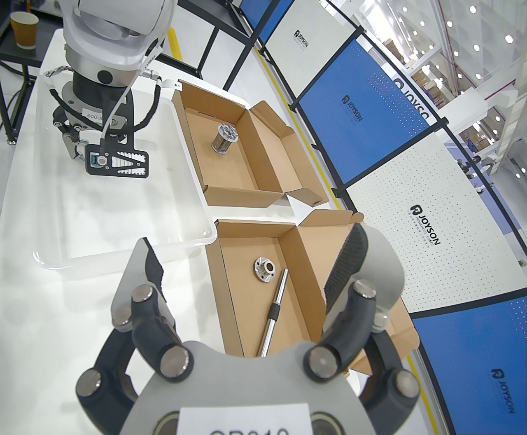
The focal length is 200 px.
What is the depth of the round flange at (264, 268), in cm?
40.8
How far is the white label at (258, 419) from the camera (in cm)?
4.8
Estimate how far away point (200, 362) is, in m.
0.058
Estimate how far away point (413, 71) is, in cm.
334.7
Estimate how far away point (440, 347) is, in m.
1.490
